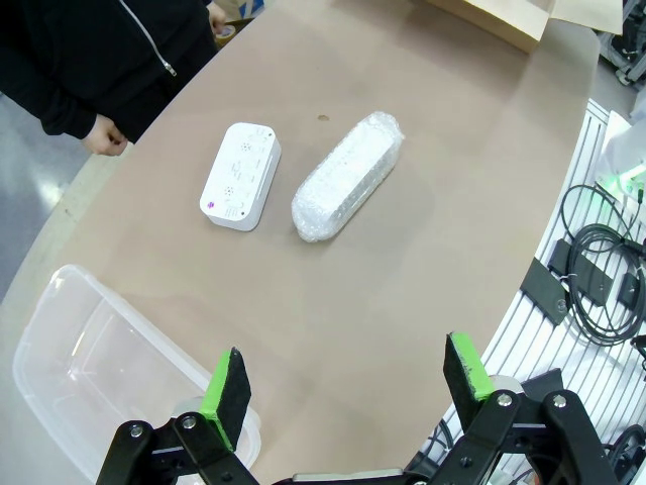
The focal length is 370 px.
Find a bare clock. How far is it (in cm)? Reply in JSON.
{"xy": [240, 176], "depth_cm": 44.5}
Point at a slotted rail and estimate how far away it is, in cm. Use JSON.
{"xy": [572, 365], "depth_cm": 53.3}
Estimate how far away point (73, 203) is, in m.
1.52
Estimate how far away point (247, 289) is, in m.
0.46
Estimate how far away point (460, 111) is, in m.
0.50
